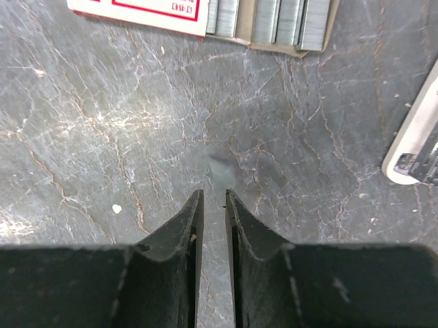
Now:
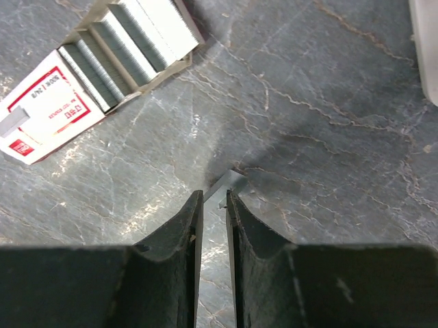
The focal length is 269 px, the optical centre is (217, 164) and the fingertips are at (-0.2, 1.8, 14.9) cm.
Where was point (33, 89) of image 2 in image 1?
out of view
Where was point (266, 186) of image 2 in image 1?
[265, 171]
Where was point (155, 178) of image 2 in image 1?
[184, 113]
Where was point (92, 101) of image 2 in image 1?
[205, 15]
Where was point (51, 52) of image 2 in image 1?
out of view
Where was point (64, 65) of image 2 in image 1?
out of view
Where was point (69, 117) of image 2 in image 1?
[173, 9]
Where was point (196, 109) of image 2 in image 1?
[267, 86]
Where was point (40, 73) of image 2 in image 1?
out of view
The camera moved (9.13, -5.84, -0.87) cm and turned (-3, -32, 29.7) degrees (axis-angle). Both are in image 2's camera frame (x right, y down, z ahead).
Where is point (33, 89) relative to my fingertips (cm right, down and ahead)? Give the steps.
Same point in image 1: out of view, so can't triangulate
Depth by eye ≈ 13.8 cm
Right of the camera ≈ -9.6 cm
Down from the camera ≈ -3.9 cm
From the fingertips = (right, down, depth) − fingertips = (-9.6, -3.9, 13.8) − (-0.2, 1.8, 14.9) = (-9.4, -5.7, -1.1) cm
Between the fingers? no
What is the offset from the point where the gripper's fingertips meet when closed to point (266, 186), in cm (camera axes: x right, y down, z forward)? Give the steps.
Same point in image 1: (265, 171)
Lens distortion: small
Without the rotation = (265, 171) rotated by (3, 32, -29.7) degrees = (443, 77)
Disparity in x = 443 − 266 = 177 px
Pixels from centre = 443 − 217 = 226 px
Depth = (focal length × move right − pixels from centre × move ahead) / disparity = (269 × 9.13 − 226 × (-0.87)) / 177 = (2455.97 − (-196.62)) / 177 = 2652.59 / 177 = 15.0 cm
Right of the camera = (x − centre x) × depth / focal length = (266 − 217) × 15.0 / 269 = 2.7 cm
Down from the camera = (y − centre y) × depth / focal length = (186 − 164) × 15.0 / 269 = 1.2 cm
From the fingertips = (right, down, depth) − fingertips = (2.7, 1.2, 15.0) − (-0.2, 1.8, 14.9) = (2.9, -0.6, 0.1) cm
Between the fingers? maybe
